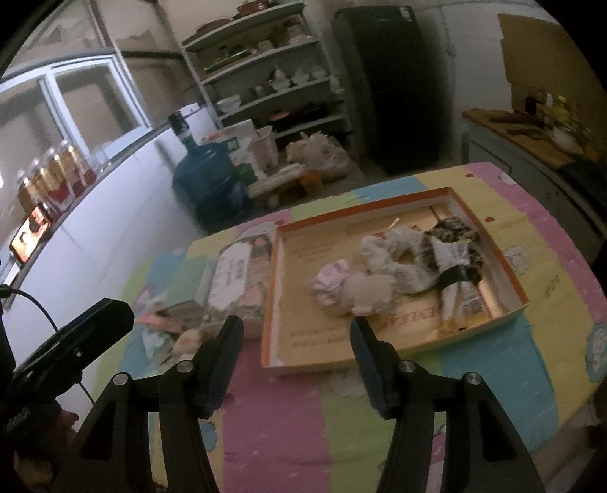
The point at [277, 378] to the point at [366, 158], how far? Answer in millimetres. Roughly 2189 mm.
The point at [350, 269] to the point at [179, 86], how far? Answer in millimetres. Roughly 2228 mm.
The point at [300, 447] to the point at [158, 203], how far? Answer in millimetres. Roughly 895 mm.
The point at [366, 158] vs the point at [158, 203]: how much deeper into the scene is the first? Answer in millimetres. Estimated 1247 mm.
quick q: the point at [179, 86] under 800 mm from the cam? no
